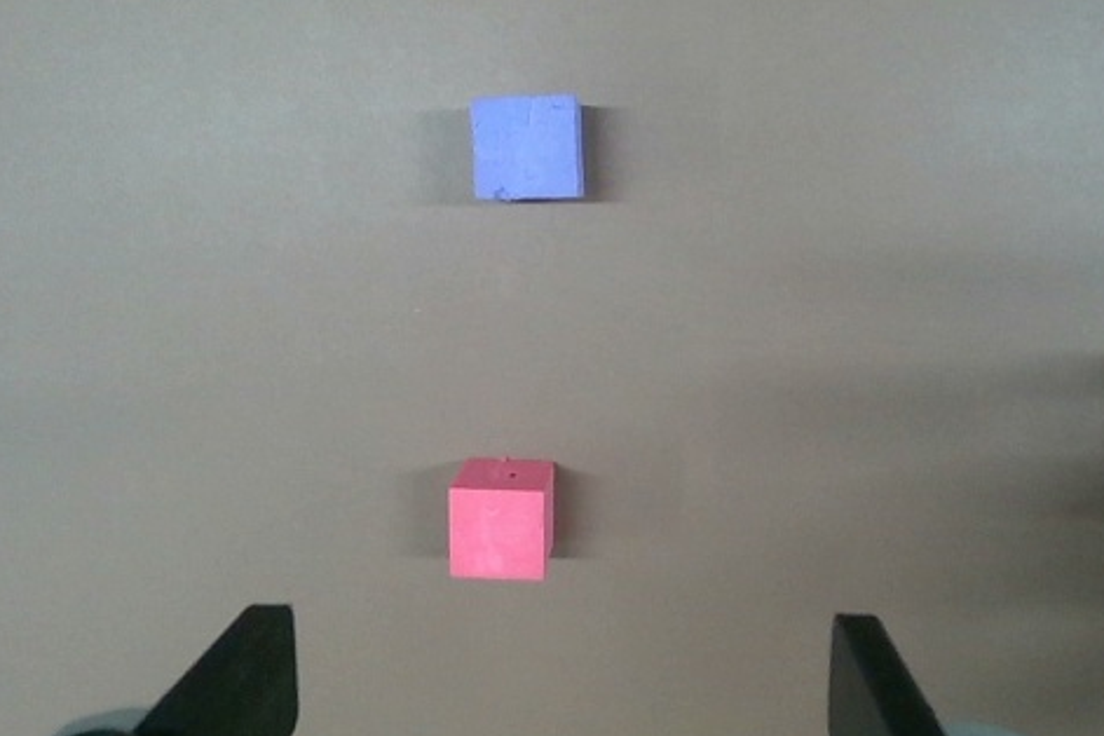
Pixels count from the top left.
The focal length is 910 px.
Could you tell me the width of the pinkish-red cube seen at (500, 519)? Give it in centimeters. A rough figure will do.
7 cm

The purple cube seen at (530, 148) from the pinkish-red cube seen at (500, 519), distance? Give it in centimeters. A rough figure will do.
23 cm

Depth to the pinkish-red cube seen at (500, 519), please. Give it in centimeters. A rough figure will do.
57 cm

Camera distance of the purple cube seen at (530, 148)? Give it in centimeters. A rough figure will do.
53 cm

